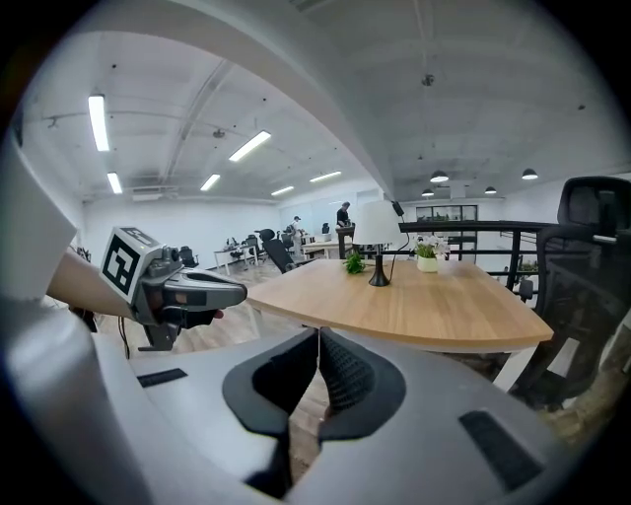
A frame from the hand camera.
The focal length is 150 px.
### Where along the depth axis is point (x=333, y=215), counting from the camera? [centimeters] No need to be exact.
585 centimeters

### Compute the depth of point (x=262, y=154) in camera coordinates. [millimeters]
4124 millimeters

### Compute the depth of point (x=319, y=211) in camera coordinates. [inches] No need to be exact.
238 inches

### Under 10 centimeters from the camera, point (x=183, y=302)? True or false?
False

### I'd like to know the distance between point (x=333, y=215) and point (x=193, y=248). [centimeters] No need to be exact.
571 centimeters

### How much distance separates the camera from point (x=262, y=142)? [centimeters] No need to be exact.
352 centimeters

